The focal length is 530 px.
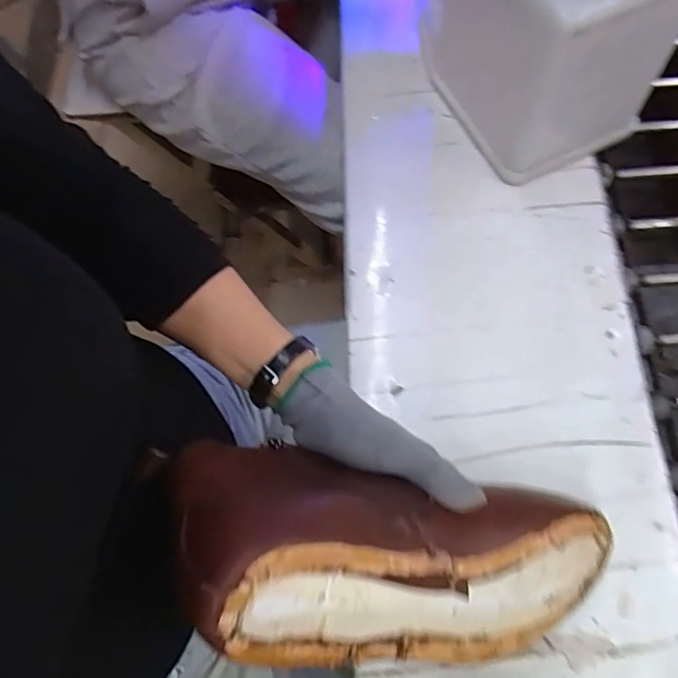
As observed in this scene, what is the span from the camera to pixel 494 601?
0.928 ft

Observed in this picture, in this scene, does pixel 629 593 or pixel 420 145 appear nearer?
pixel 629 593

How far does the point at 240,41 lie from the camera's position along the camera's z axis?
0.655m

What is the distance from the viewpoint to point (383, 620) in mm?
262

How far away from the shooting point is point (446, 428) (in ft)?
1.326

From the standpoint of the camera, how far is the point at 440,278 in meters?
0.445

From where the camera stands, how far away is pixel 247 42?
65.7 centimetres

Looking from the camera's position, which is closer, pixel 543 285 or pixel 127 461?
pixel 543 285

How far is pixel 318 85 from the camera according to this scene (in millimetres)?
642

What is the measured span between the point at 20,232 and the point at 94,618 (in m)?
0.434

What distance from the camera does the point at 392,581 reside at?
0.851ft

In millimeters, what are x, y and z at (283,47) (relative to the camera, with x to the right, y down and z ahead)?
(-65, -366, 664)

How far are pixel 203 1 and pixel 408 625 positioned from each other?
2.386 ft

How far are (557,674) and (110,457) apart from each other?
0.535 meters

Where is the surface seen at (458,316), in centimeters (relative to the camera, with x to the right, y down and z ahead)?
(10.2, -1.9, 43.4)

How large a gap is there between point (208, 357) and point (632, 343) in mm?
328

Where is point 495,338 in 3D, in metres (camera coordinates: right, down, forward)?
(0.131, -0.001, 0.425)

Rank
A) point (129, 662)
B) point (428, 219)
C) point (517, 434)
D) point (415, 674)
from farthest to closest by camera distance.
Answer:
1. point (129, 662)
2. point (428, 219)
3. point (517, 434)
4. point (415, 674)

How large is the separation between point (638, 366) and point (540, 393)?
0.085 m

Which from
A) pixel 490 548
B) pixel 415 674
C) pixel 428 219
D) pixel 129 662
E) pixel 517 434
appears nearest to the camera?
pixel 490 548

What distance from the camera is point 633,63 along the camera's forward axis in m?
0.381

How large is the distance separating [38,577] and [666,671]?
2.035ft

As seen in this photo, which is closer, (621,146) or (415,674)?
(415,674)
